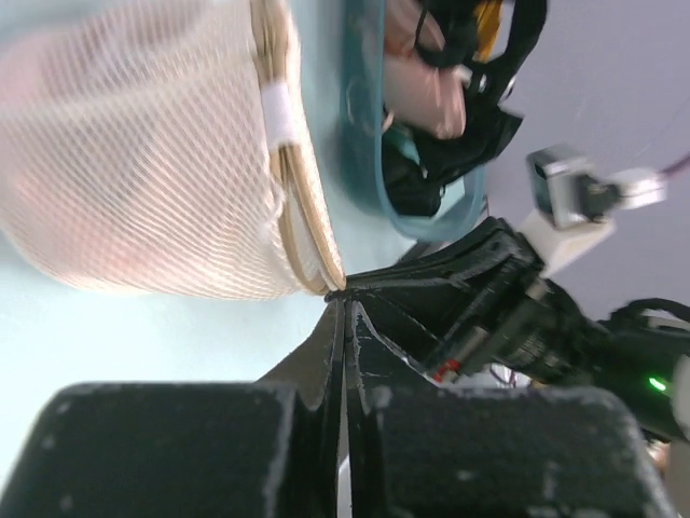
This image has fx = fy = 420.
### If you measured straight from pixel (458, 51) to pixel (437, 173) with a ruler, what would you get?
121 millimeters.

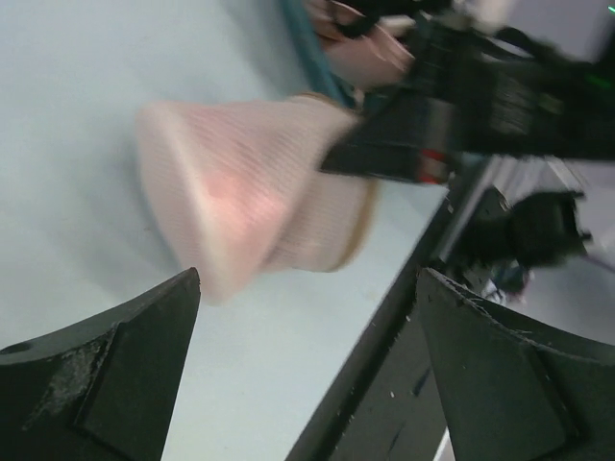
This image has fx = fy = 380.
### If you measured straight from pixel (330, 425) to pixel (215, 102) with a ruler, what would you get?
371 millimeters.

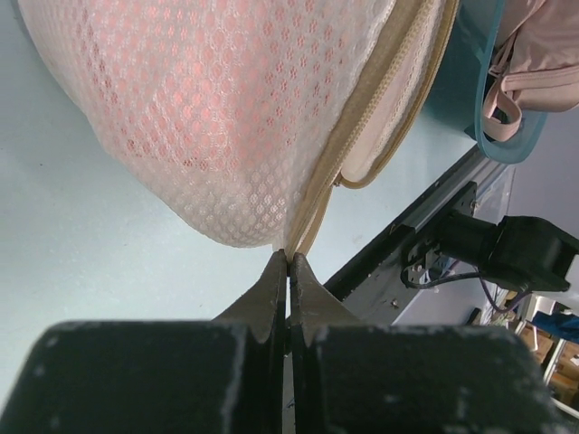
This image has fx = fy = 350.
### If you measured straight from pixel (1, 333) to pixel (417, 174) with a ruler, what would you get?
398 millimeters.

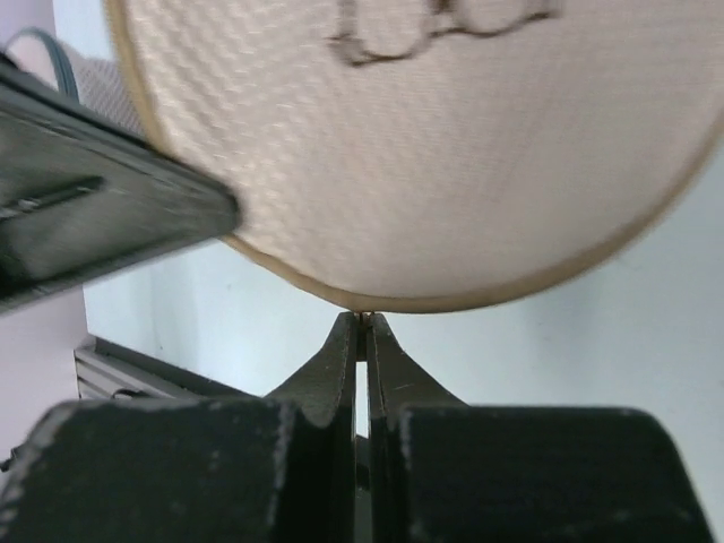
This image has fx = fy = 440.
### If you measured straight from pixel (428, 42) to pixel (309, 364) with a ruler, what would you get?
84 millimeters.

